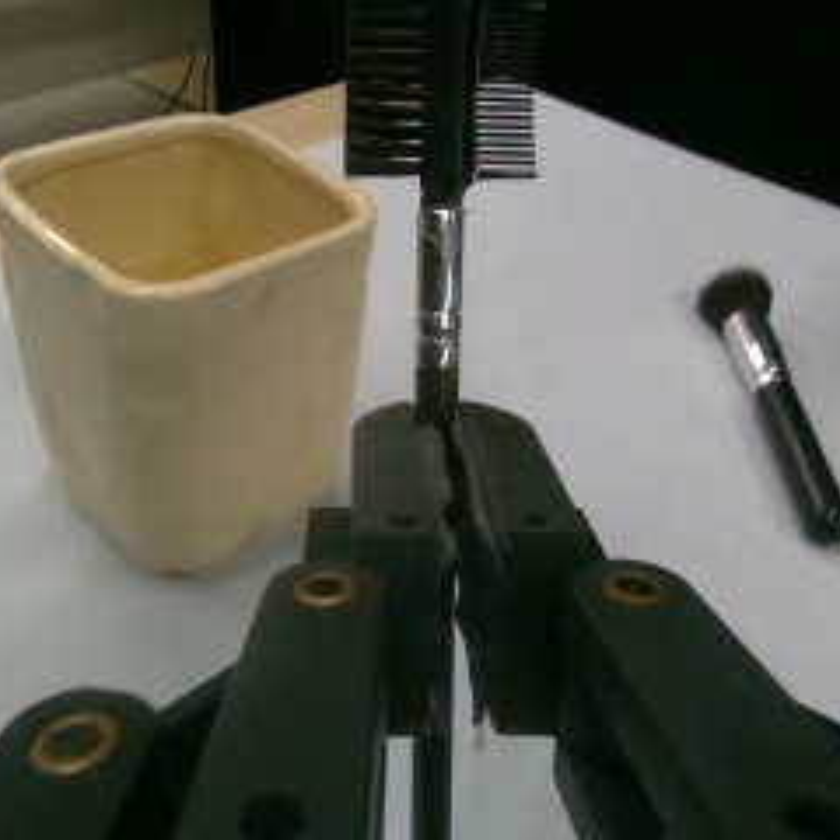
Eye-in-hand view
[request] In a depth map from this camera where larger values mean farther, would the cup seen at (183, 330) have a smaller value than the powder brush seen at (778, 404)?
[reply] yes
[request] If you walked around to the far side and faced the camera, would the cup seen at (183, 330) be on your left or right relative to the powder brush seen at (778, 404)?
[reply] right
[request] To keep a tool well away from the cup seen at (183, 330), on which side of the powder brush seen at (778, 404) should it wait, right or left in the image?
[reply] right
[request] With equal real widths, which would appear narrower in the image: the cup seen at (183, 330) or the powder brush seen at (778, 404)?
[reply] the powder brush
